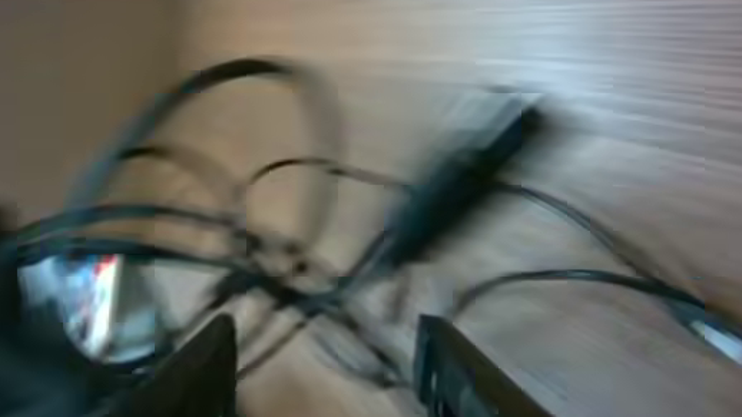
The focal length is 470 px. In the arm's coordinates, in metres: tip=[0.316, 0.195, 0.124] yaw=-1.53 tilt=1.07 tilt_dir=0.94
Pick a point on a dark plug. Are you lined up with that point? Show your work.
Dark plug: pixel (461, 182)
Where the gripper would land if it went straight down: (631, 291)
Offset right in the image ≈ -0.078 m
Offset up in the image ≈ 0.048 m
Image right, in the arm's axes = (cos(yaw), sin(yaw)) = (cos(-1.53), sin(-1.53)) = (0.041, -0.999)
Image up, in the arm's axes = (-sin(yaw), cos(yaw)) = (0.999, 0.041)
Move = offset right × image right + offset up × image up = -0.078 × (0.041, -0.999) + 0.048 × (0.999, 0.041) = (0.045, 0.080) m
New position = tip + move = (0.316, 0.195) + (0.045, 0.080) = (0.361, 0.275) m
Length of the move = √(0.045² + 0.080²) = 0.092 m
Lined up (within 0.02 m)? 0.092 ≥ 0.02, so no
